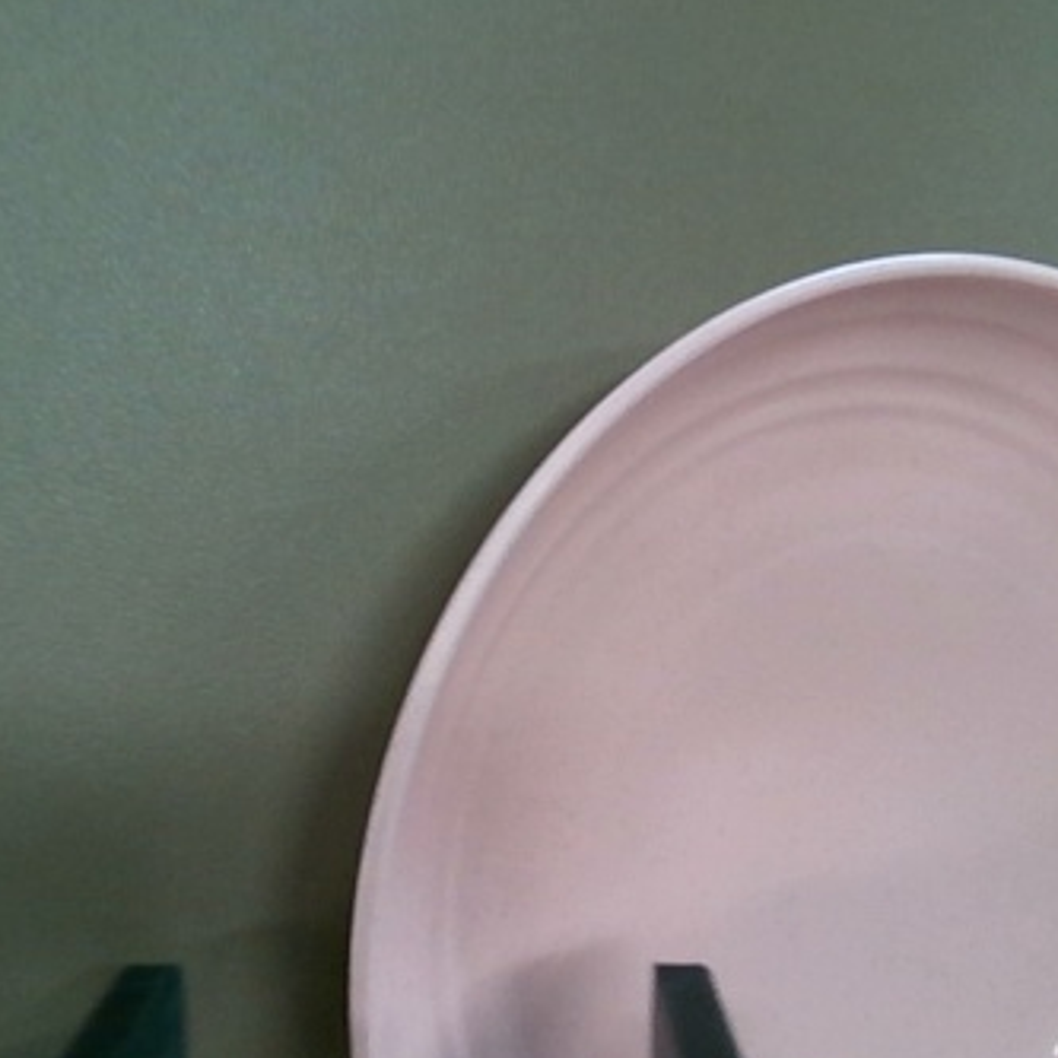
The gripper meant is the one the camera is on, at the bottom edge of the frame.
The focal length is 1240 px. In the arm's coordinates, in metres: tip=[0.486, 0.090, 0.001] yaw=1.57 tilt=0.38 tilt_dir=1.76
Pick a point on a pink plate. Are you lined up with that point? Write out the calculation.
Pink plate: pixel (916, 671)
Going straight down, the gripper lands at: (415, 1022)
Offset right in the picture ≈ 0.092 m
Offset up in the picture ≈ 0.040 m
Picture right, in the arm's axes = (cos(yaw), sin(yaw)) = (cos(1.57), sin(1.57)) = (0.001, 1.000)
Picture up, in the arm's axes = (-sin(yaw), cos(yaw)) = (-1.000, 0.001)
Move = offset right × picture right + offset up × picture up = 0.092 × (0.001, 1.000) + 0.040 × (-1.000, 0.001) = (-0.040, 0.092) m
Goal = tip + move = (0.486, 0.090) + (-0.040, 0.092) = (0.446, 0.182) m
Length of the move = √((-0.040)² + 0.092²) = 0.100 m
Lined up (within 0.02 m)? 0.100 ≥ 0.02, so no
